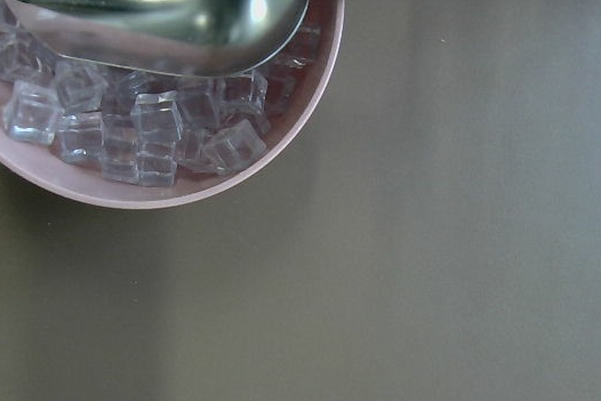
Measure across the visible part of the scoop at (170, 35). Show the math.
Actual size ≈ 13.1 cm
Edges: (34, 35), (291, 35)
Apparent size = 291 - 34 = 257 px
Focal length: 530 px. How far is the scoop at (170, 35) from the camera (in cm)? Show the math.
Distance from the camera = focal length · actual size / apparent size = 530 · 13.1 / 257 = 27.0 cm
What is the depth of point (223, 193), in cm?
34.8
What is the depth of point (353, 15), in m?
0.348
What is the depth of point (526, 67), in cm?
35.7
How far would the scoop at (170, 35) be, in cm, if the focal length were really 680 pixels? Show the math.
Distance from the camera = focal length · actual size / apparent size = 680 · 13.1 / 257 = 34.7 cm
